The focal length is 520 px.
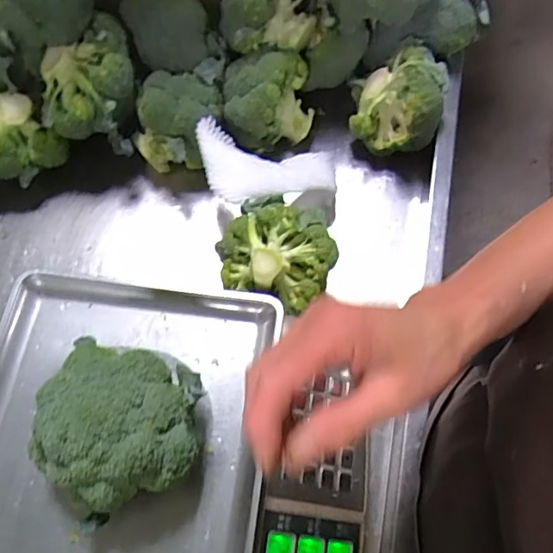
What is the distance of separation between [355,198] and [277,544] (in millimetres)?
545

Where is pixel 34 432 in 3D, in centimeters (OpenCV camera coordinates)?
(-16.5, 10.8, 34.8)

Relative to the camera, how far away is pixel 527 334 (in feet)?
1.027

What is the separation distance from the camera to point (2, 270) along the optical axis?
0.607 metres

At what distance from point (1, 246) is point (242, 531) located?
442 mm

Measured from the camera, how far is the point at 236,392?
43.8 centimetres

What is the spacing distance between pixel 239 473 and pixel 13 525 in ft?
0.593

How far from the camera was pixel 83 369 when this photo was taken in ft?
1.214

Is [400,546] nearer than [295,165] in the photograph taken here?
Yes

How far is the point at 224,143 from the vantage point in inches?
22.46

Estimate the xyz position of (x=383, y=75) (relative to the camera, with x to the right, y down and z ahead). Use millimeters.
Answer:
(125, -231, 616)

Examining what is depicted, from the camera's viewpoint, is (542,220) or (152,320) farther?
(152,320)

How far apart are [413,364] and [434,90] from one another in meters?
0.423

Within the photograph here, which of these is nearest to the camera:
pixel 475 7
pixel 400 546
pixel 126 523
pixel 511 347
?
pixel 511 347

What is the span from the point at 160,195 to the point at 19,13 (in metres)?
0.237

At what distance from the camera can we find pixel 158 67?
616 millimetres

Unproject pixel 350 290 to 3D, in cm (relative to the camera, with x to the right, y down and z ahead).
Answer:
(13.0, 2.8, 91.7)

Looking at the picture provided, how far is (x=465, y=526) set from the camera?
368mm

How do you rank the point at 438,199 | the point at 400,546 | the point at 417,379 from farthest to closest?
the point at 438,199 → the point at 400,546 → the point at 417,379

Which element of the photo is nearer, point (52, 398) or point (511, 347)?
point (511, 347)

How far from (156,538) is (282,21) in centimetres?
55.6

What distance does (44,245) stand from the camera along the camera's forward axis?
24.54 inches

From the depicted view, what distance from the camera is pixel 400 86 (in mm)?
614
